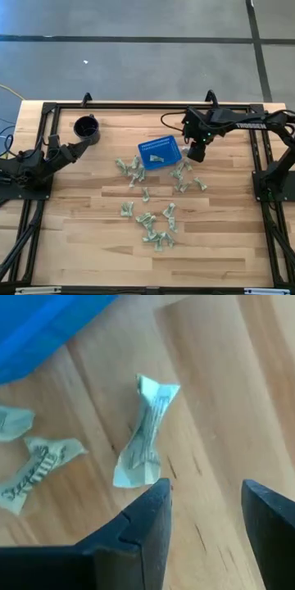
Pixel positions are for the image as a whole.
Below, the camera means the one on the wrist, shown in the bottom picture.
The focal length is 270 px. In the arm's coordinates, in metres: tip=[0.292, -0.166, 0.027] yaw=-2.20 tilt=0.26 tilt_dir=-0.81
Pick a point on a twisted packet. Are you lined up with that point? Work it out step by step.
Twisted packet: pixel (145, 434)
Going straight down, the gripper lands at: (200, 469)
Offset right in the image: about -0.029 m
Offset up in the image: about 0.020 m
Image right, in the arm's axes = (cos(yaw), sin(yaw)) = (cos(-2.20), sin(-2.20)) = (-0.589, -0.808)
Image up, in the arm's axes = (-sin(yaw), cos(yaw)) = (0.808, -0.589)
Move = offset right * image right + offset up * image up = -0.029 * (-0.589, -0.808) + 0.020 * (0.808, -0.589) = (0.033, 0.012) m
New position = tip + move = (0.292, -0.166) + (0.033, 0.012) = (0.325, -0.154) m
Distance to move = sqrt(0.033^2 + 0.012^2) = 0.035 m
Lined up (within 0.02 m)? 0.035 >= 0.02, so no
